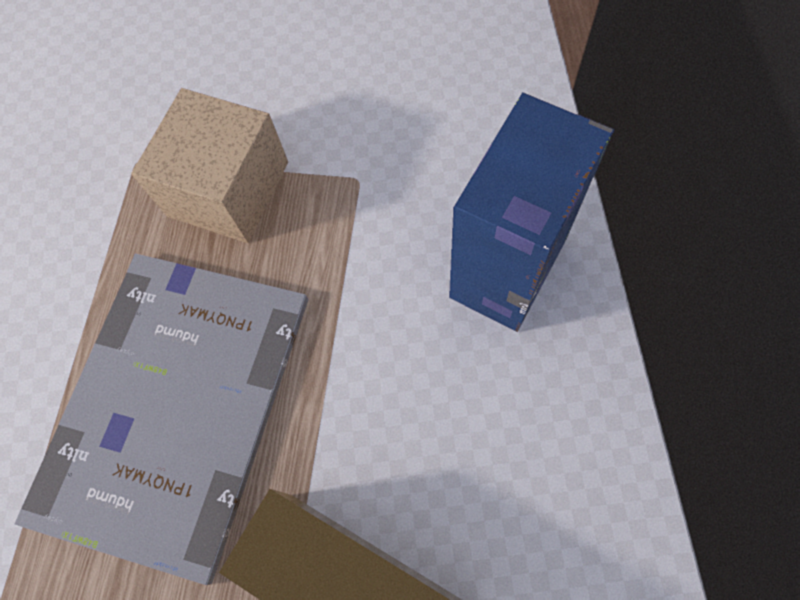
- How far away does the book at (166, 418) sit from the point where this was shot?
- 19.9 inches
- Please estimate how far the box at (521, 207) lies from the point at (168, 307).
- 12.3 inches
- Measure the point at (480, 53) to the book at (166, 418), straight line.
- 17.4 inches
